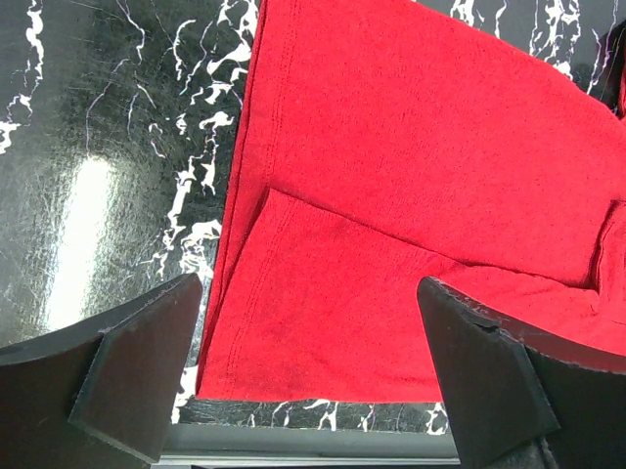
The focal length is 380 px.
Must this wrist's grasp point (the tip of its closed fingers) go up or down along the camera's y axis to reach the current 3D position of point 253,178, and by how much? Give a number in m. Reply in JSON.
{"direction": "up", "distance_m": 0.062}

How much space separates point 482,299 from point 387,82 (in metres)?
0.222

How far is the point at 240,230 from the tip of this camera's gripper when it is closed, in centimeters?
14.0

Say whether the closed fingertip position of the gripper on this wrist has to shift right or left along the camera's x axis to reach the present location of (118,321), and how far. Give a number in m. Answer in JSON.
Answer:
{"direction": "left", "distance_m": 0.046}

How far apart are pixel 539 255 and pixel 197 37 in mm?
372

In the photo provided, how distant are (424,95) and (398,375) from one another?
248 millimetres

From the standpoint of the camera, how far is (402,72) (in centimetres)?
30.3

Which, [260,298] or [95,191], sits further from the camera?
[260,298]

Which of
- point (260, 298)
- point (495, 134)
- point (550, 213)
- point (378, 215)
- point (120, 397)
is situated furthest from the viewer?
point (550, 213)

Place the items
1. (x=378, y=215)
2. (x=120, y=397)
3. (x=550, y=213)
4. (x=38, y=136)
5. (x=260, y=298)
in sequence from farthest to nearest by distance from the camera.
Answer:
1. (x=550, y=213)
2. (x=378, y=215)
3. (x=260, y=298)
4. (x=38, y=136)
5. (x=120, y=397)

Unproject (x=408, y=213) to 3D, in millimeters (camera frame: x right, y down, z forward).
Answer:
(80, -21, 326)

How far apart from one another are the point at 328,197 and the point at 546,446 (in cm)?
23.9

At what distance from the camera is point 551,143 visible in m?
0.371

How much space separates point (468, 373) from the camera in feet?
0.347

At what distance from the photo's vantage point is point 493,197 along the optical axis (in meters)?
0.357

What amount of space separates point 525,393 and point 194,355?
253mm

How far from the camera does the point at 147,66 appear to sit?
24.4 cm

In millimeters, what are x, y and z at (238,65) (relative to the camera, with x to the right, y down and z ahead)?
(-53, -119, 263)

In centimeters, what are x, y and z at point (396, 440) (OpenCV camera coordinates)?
(8.1, 20.0, 37.4)

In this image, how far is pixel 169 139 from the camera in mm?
255

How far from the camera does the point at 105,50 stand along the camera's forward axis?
0.768 feet

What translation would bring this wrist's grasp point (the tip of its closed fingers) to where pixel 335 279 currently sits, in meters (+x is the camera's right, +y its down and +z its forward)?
(0.018, 0.015, 0.160)

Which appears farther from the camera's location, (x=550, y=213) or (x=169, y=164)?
(x=550, y=213)

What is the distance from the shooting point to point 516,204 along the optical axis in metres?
0.368

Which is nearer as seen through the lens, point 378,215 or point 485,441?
point 485,441

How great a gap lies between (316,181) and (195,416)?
20.5 cm

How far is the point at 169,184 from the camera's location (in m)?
0.260
